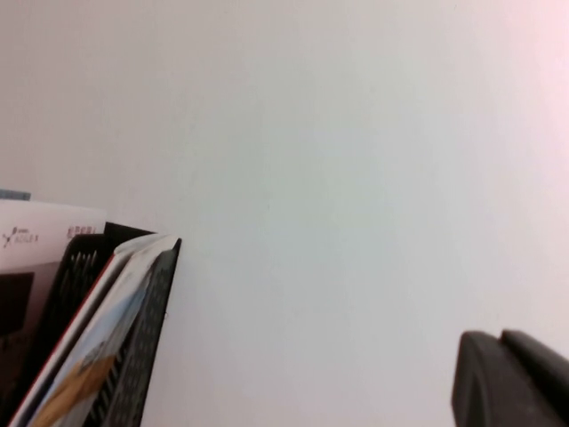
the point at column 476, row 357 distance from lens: 0.102m
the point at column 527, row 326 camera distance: 0.482m
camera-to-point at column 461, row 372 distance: 0.112m
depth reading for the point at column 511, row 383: 0.089m
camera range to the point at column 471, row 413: 0.102m
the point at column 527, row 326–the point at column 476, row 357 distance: 0.429m
